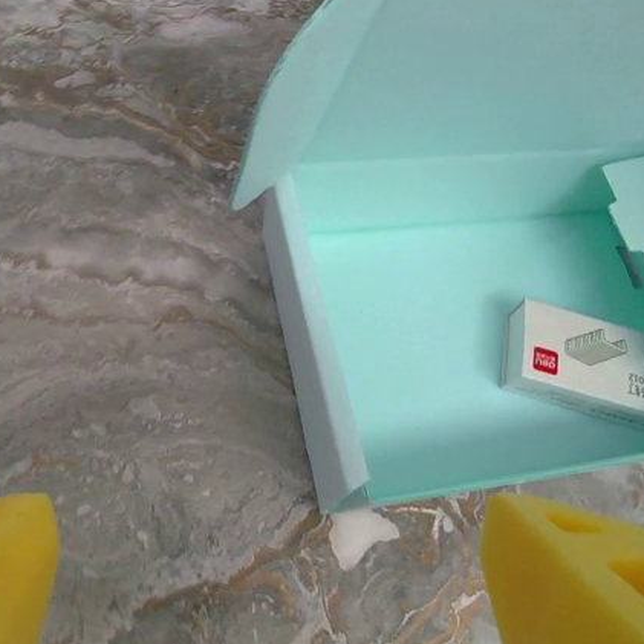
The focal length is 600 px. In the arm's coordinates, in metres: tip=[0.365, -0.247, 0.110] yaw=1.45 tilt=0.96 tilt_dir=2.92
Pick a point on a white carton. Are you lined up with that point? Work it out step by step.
White carton: pixel (591, 364)
Going straight down, the gripper lands at: (226, 576)
Error right in the image ≈ 0.120 m
Error up in the image ≈ 0.064 m
Image right, in the arm's axes = (cos(yaw), sin(yaw)) = (cos(1.45), sin(1.45)) = (0.121, 0.993)
Image up, in the arm's axes = (-sin(yaw), cos(yaw)) = (-0.993, 0.121)
Move = error right × image right + error up × image up = 0.120 × (0.121, 0.993) + 0.064 × (-0.993, 0.121) = (-0.049, 0.127) m
Target = tip + move = (0.365, -0.247) + (-0.049, 0.127) = (0.316, -0.120) m
Length of the move = √((-0.049)² + 0.127²) = 0.136 m
Lined up (within 0.02 m)? 0.136 ≥ 0.02, so no
